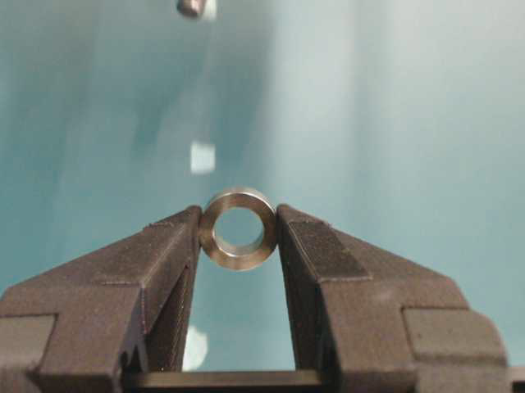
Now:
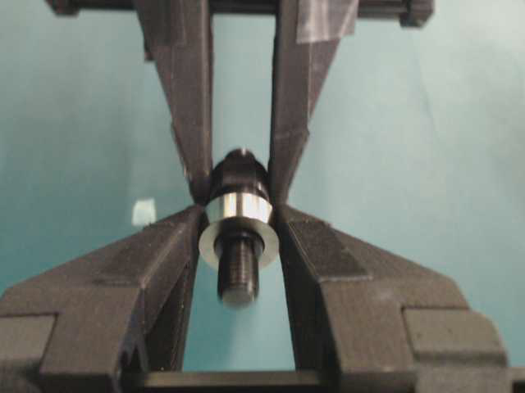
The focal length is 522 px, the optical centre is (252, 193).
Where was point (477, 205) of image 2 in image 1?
out of view
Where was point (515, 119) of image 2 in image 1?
out of view
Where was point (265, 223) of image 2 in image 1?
moved
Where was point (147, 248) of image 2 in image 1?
on the gripper
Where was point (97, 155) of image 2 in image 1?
out of view
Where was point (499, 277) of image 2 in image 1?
out of view
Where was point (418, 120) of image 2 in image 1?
out of view
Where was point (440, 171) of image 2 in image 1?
out of view
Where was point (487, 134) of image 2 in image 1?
out of view
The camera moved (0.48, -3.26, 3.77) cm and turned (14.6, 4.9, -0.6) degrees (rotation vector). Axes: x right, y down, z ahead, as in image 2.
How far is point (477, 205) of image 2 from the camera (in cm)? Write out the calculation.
Same point in image 1: out of view, so can't triangulate
Depth ≈ 27.9 cm
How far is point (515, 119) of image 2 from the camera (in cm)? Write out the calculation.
Same point in image 1: out of view, so can't triangulate
Depth ≈ 32.5 cm
